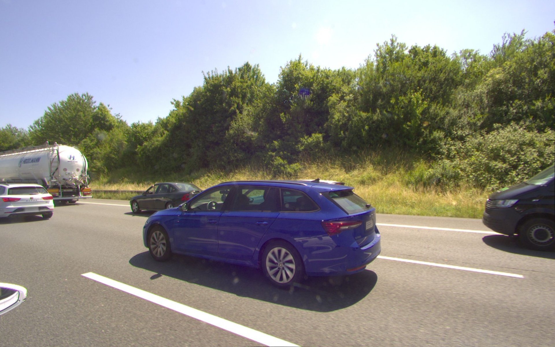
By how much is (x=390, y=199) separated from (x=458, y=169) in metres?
4.12

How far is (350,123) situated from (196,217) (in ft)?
62.7

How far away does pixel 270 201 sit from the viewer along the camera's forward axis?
13.6 feet

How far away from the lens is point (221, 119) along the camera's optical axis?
1097 inches

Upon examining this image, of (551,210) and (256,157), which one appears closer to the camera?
(551,210)

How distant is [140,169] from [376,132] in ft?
94.8

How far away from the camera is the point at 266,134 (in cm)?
2658

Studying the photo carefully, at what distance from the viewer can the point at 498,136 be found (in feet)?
50.4

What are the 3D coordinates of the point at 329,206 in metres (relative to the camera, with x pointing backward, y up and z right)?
(-3.75, -0.35, 0.68)

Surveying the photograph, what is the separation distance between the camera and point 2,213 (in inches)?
407

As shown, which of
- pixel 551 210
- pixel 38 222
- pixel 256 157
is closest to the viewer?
pixel 551 210

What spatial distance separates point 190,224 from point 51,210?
394 inches

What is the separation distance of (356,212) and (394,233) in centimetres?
496

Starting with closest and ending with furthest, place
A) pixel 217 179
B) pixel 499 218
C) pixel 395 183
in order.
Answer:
pixel 499 218, pixel 395 183, pixel 217 179

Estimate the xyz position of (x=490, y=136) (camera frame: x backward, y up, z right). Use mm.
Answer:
(-15307, 2180, 11441)

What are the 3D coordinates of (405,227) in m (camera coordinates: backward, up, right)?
(-8.81, -1.44, 3.98)

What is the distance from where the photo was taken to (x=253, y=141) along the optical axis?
26632 millimetres

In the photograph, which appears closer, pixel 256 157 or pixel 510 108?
pixel 510 108

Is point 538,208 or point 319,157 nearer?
point 538,208

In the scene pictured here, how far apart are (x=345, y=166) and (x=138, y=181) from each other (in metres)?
22.5

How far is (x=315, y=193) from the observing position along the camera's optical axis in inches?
154

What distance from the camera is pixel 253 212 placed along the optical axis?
4.20 m

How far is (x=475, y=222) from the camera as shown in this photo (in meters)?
9.54
